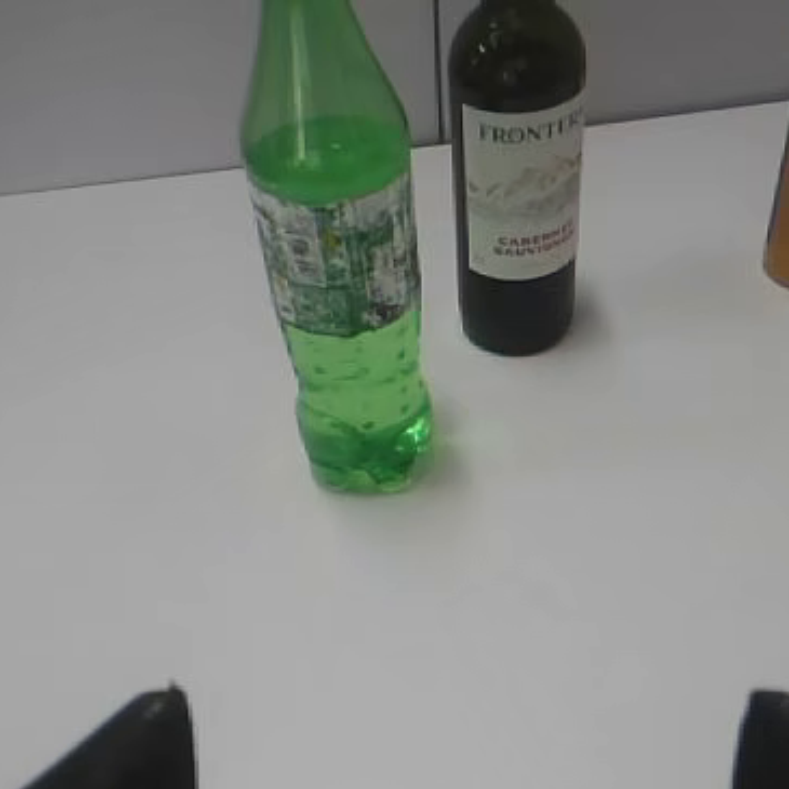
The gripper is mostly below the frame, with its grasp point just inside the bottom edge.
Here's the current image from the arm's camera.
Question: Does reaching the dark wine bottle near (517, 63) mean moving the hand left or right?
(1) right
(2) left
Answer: 1

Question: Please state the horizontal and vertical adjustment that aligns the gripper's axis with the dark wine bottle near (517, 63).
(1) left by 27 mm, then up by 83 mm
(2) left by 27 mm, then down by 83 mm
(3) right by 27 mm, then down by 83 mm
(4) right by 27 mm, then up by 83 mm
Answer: 4

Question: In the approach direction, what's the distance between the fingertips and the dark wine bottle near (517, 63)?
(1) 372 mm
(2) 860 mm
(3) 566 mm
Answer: 1

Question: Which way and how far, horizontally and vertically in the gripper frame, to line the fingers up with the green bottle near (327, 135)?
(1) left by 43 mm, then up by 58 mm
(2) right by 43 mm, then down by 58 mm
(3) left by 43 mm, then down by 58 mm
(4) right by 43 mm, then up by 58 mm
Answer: 1

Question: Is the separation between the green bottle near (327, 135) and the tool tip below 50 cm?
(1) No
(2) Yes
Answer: 2

